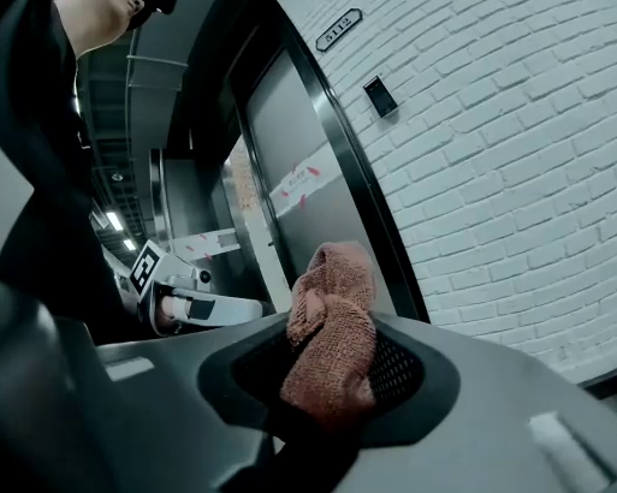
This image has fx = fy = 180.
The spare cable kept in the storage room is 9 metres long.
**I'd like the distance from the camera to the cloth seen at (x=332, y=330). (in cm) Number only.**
8.5

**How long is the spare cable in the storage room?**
The spare cable is 9 metres long.

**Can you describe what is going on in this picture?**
A crumpled reddish cloth is in front of the camera, over a dark mesh-lined part of a grey object. On the left, a person in dark clothes is next to a pale device with a black and white square marker. Behind them are a brick wall, a doorway with dark frames and a corridor with ceiling lights.

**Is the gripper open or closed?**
It can't be told clearly from this view.

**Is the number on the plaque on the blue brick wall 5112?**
It looks like 5112, but the wall is white.

